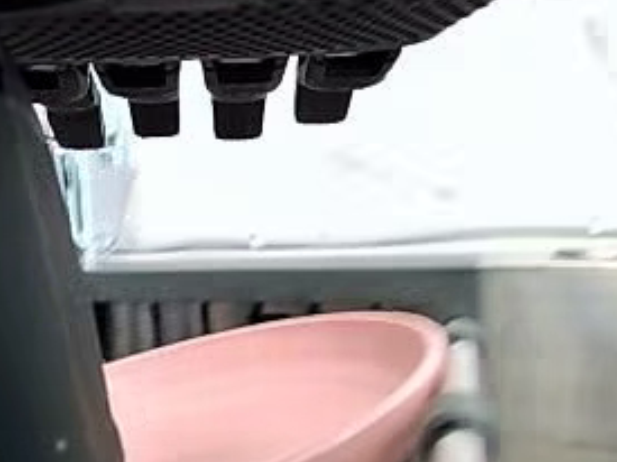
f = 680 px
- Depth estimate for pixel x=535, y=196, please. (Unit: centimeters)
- about 46.0 cm
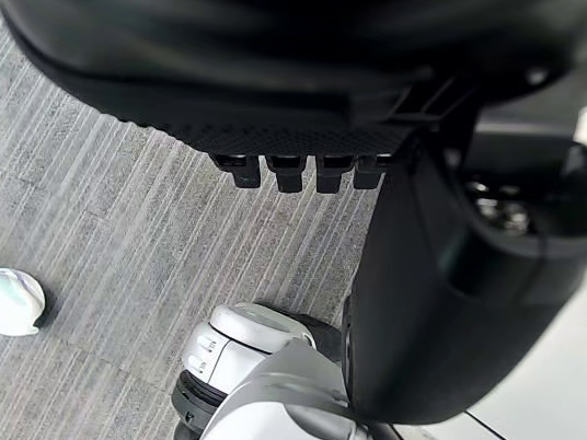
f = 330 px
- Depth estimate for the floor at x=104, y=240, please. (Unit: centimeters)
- about 63.5 cm
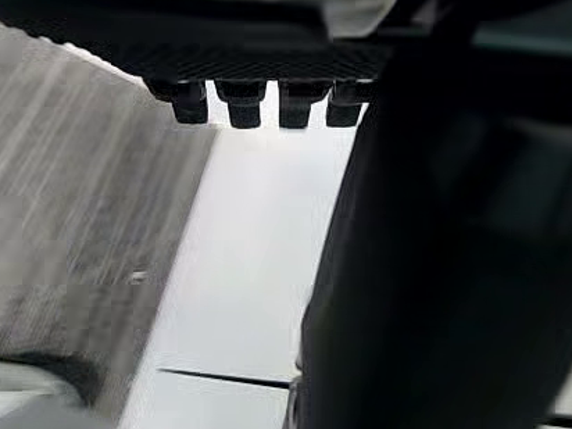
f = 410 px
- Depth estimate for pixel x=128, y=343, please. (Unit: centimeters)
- about 58.3 cm
